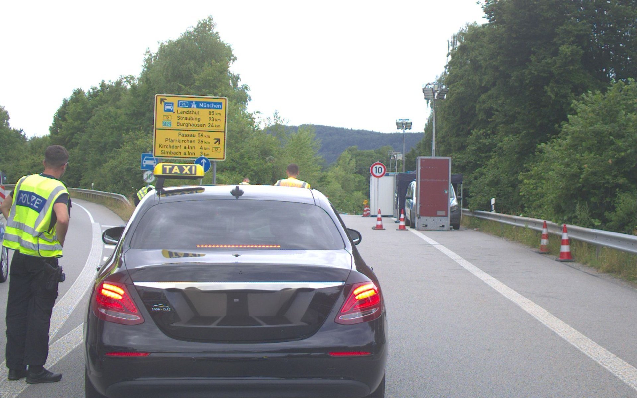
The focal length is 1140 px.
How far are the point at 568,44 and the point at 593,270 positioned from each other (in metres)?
21.4

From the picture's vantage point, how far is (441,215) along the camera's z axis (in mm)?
41609

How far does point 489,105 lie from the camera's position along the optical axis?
5893 centimetres

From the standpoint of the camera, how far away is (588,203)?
84.0ft

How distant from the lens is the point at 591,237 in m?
23.3

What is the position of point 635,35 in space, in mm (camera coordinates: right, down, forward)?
(11548, -5721, 41132)

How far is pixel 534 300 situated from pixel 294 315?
367 inches

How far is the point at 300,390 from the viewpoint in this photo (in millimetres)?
6082

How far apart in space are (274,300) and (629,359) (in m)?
4.94

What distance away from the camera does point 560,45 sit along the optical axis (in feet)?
137

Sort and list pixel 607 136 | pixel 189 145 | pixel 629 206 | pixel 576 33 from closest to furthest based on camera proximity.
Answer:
pixel 629 206 < pixel 607 136 < pixel 576 33 < pixel 189 145

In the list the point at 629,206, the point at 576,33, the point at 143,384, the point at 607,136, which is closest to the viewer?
the point at 143,384

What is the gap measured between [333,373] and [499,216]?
3577 centimetres

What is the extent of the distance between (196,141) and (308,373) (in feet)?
152

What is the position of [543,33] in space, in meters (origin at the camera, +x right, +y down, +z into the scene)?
(8.41, -5.93, 42.15)

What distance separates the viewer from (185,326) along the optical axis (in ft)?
19.2

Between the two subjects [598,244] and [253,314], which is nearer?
[253,314]

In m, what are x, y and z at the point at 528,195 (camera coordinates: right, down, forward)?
(8.24, 0.02, 44.27)

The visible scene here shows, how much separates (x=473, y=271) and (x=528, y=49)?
24799 millimetres

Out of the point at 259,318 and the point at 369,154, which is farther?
the point at 369,154

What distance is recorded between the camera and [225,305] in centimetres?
620

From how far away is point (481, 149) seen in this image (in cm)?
5772

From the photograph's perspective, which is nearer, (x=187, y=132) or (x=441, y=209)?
(x=441, y=209)
